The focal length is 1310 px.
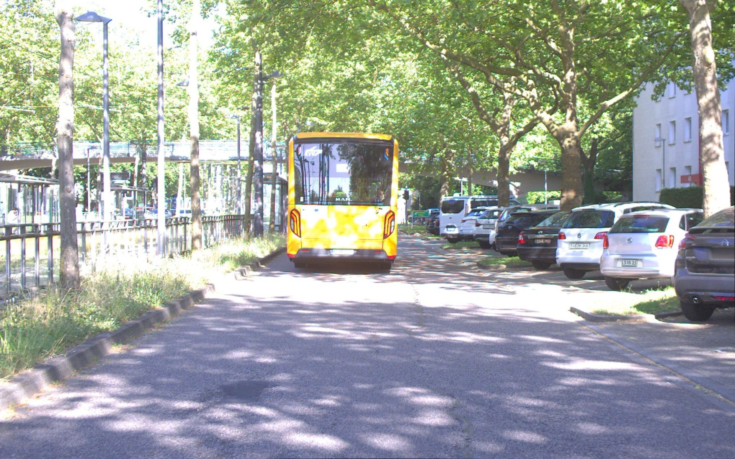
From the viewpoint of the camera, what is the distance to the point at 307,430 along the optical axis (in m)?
8.85

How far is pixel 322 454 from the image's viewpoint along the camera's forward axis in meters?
8.03

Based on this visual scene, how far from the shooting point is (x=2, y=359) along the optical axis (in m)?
10.1

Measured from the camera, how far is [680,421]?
9.43 m

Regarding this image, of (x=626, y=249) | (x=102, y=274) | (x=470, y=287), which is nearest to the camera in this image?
(x=102, y=274)

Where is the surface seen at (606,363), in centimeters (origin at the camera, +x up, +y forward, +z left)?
(-136, 1293, -238)

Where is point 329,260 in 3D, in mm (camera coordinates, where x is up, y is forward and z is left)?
(-847, 31061, 848)

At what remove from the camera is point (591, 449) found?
833 centimetres

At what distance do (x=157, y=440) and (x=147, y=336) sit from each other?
6.40 m

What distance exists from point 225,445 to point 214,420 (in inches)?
36.6

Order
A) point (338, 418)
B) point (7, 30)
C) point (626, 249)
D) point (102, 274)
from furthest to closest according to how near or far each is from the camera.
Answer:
point (7, 30), point (626, 249), point (102, 274), point (338, 418)

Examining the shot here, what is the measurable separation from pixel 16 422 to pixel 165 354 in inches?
162

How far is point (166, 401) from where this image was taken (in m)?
10.2

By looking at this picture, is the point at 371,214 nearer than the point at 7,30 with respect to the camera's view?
Yes

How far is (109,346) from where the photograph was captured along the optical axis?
507 inches

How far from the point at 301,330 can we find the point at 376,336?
1.09 m

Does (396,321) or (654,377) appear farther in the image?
(396,321)

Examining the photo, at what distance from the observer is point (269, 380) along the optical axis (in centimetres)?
1134

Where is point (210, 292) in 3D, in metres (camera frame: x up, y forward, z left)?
(-1.07, 20.83, 2.45)

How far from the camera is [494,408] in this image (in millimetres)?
9910

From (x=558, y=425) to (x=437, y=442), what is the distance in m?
1.17

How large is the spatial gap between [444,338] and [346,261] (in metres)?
15.9

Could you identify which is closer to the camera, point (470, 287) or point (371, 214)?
point (470, 287)
